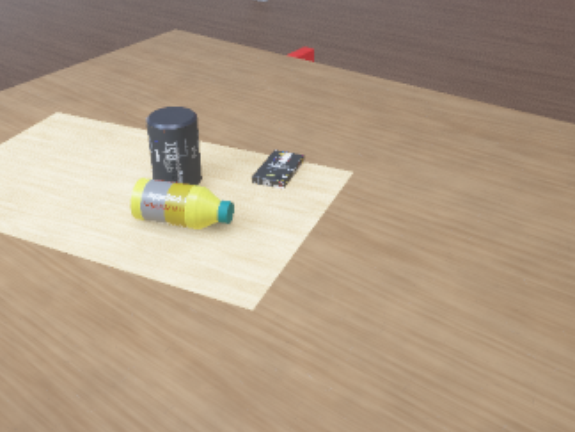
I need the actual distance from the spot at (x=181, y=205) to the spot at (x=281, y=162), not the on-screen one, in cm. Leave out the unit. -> 22.0
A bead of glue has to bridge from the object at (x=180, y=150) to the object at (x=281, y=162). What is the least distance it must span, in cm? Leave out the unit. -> 7.6
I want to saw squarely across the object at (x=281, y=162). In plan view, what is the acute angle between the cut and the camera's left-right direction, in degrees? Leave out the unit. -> 21
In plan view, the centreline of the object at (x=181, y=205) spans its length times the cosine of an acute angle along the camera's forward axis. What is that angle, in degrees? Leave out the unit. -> 74
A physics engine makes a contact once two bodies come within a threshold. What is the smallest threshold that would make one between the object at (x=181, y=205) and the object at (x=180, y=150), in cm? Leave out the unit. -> 3.7
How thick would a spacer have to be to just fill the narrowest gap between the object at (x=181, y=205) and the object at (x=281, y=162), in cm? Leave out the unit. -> 10.4
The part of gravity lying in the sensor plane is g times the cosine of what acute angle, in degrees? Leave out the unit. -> 33
